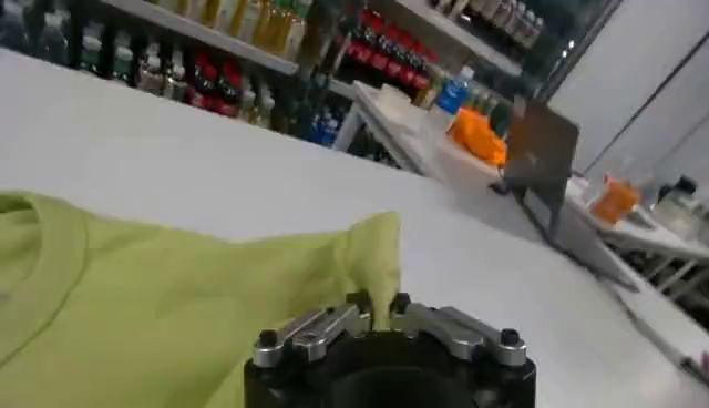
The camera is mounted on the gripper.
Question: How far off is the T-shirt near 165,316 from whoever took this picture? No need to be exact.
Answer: about 23 cm

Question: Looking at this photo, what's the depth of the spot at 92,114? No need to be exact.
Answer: about 36 cm

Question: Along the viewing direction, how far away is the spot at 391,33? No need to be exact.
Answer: about 133 cm

